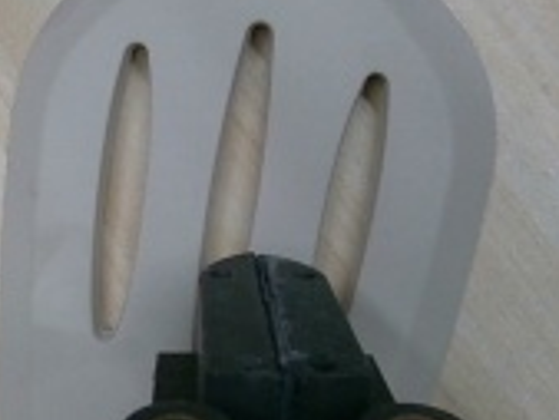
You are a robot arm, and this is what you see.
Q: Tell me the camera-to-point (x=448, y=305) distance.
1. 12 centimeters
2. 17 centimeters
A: 1
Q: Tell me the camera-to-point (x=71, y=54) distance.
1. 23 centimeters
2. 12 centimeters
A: 2
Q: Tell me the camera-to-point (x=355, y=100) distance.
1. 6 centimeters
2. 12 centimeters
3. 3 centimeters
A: 2
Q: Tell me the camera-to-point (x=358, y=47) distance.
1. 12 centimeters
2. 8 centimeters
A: 1
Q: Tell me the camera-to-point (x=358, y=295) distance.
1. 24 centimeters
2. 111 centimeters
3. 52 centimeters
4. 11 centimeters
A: 4
